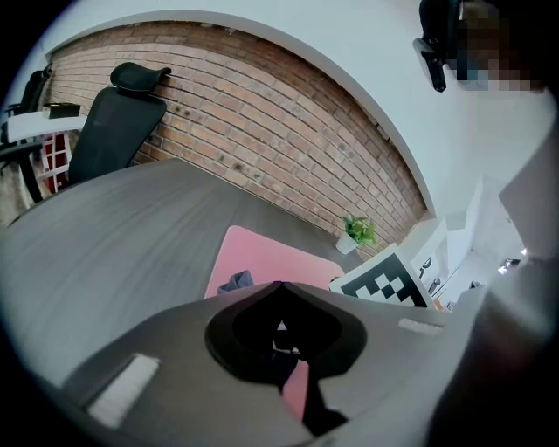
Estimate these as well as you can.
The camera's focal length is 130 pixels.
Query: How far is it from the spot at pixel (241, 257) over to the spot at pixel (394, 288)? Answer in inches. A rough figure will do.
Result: 10 inches
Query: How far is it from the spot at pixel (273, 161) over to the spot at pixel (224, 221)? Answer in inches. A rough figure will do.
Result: 15 inches
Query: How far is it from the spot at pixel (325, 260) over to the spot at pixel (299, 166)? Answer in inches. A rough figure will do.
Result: 18 inches
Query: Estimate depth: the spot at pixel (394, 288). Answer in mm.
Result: 71 millimetres
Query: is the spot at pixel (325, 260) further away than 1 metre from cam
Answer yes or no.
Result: No
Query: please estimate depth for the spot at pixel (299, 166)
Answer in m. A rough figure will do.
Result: 0.61 metres
